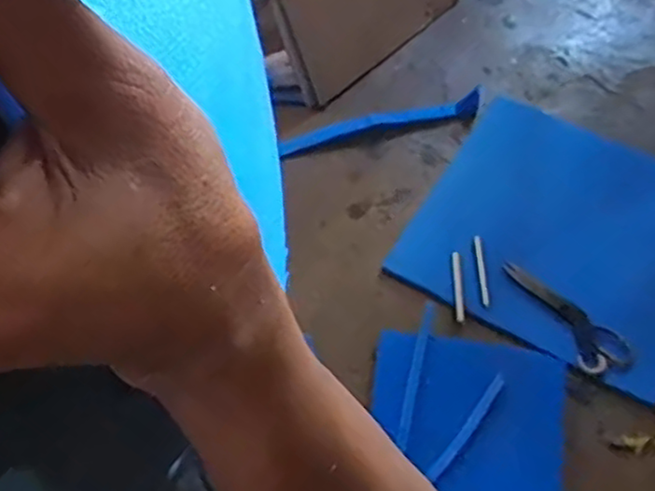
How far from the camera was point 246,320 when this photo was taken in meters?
0.182

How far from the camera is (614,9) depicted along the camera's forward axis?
4.748 ft

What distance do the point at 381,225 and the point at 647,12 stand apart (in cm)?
76.8

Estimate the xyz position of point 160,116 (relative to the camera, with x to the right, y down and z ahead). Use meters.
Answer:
(-0.034, -0.027, 0.144)

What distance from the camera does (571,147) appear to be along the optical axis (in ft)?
3.998

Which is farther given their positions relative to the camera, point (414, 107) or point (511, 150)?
point (414, 107)

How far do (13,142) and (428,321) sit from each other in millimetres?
939

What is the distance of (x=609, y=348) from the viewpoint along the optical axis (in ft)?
3.307

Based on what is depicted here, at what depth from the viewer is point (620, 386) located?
0.975 meters

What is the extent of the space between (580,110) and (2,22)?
1.292 metres

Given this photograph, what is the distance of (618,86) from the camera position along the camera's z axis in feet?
4.355

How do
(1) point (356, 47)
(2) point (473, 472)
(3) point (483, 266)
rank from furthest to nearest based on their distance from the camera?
(1) point (356, 47) → (3) point (483, 266) → (2) point (473, 472)

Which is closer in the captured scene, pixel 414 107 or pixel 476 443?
pixel 476 443

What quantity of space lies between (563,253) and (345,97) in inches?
19.63

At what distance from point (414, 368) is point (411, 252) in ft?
0.647

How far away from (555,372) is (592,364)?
5.4cm

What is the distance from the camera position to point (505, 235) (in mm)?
1116

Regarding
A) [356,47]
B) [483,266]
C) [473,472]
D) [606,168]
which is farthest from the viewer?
[356,47]

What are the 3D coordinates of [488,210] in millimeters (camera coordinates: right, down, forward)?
(262, -57, 1144)

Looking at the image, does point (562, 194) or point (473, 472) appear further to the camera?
point (562, 194)

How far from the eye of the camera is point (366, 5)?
130.2 centimetres

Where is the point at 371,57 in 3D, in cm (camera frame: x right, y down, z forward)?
(8.5, -36.0, 134.5)

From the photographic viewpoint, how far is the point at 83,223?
130 mm
